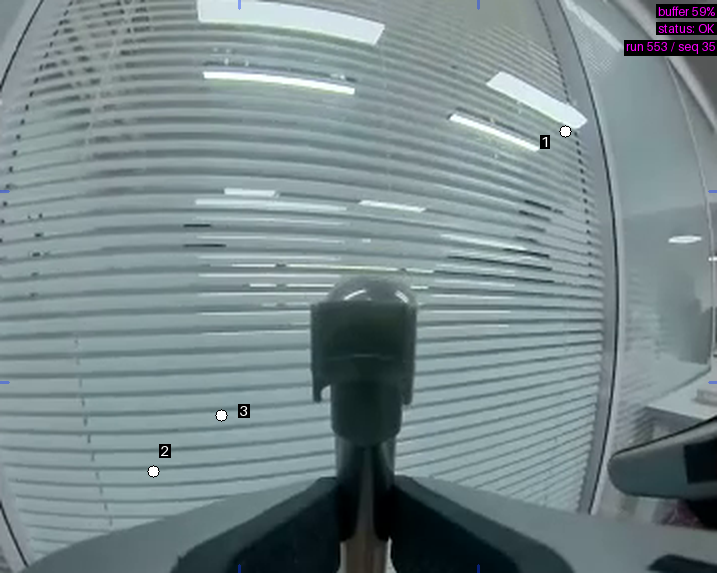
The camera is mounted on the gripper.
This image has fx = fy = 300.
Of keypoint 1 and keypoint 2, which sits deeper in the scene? keypoint 1
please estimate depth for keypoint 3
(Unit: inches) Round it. 11
